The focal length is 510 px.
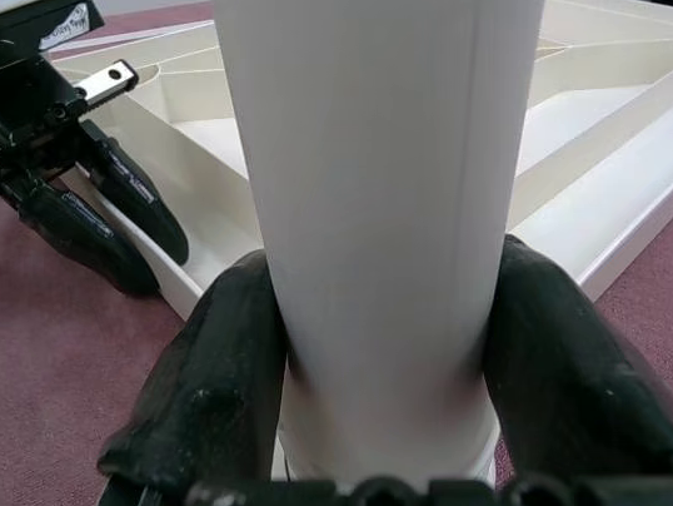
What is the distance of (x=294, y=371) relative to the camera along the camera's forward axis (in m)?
0.084

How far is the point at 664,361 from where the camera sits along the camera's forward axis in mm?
155

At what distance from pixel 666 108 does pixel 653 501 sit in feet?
1.012

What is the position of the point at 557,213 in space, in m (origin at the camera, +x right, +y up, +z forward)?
(0.099, 0.018, 0.226)

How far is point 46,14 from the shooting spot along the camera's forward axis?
166mm

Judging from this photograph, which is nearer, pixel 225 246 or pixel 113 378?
pixel 113 378

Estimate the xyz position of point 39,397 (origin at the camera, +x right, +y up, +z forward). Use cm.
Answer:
(-9.4, -4.6, 16.1)

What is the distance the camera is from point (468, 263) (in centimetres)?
6.6

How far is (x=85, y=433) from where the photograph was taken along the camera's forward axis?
150mm

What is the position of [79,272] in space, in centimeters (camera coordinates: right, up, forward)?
(-10.6, -0.8, 20.8)

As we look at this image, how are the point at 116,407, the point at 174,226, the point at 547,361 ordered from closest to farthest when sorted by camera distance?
the point at 547,361, the point at 116,407, the point at 174,226

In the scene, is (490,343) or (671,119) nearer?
(490,343)

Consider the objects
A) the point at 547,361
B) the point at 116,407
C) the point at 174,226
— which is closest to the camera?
the point at 547,361

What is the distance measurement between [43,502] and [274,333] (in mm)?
103

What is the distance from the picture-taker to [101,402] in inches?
6.25

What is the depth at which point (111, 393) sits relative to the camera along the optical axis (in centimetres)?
16.1

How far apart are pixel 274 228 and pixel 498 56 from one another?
0.114 ft

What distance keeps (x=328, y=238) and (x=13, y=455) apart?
0.134 m

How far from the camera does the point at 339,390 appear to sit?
0.079 metres

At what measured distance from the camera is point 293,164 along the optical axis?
0.197 ft

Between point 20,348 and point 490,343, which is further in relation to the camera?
point 20,348

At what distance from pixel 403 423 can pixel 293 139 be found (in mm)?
49

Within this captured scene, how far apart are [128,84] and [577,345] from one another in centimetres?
22.1
